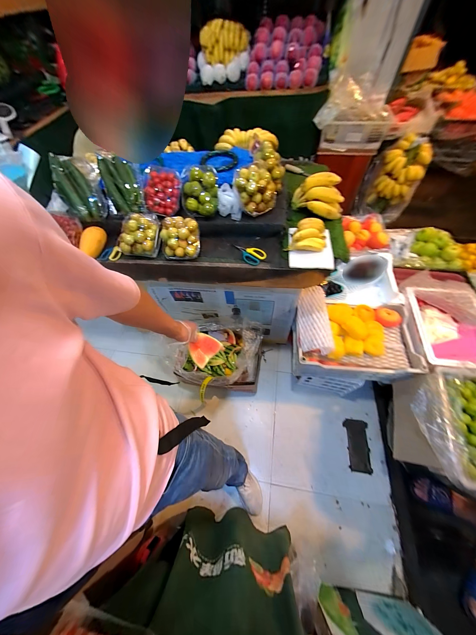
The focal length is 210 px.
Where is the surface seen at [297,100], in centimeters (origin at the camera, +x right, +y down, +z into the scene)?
(45.9, -167.1, 161.7)

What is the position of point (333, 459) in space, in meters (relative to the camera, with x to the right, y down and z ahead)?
(0.525, 0.781, 1.160)

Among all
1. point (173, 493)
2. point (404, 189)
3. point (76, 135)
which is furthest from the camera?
point (404, 189)

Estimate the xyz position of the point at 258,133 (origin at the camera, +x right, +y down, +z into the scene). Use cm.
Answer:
(9.4, -82.4, 94.3)

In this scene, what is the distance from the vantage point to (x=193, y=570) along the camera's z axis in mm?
626

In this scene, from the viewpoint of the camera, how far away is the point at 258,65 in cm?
157.6

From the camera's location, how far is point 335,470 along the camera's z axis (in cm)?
113.0

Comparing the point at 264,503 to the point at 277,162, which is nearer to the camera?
the point at 277,162

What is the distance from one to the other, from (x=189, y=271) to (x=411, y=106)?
2.475 metres

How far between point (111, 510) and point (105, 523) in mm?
15

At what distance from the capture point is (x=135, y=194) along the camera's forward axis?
77.3cm

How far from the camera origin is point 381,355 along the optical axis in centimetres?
96.9

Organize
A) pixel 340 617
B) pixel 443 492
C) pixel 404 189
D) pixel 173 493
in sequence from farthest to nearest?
pixel 404 189, pixel 443 492, pixel 340 617, pixel 173 493

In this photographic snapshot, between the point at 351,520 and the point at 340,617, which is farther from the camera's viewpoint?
the point at 351,520

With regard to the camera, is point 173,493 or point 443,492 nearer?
point 173,493

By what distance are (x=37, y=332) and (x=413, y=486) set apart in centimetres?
154.8

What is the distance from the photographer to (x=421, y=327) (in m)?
1.021

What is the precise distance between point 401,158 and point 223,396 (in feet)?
7.311

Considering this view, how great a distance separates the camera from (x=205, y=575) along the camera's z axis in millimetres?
651

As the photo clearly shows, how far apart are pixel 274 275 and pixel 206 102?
1.777 meters

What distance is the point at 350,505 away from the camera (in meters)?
1.056

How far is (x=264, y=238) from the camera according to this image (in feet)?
2.644

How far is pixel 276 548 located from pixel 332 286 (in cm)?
122.4
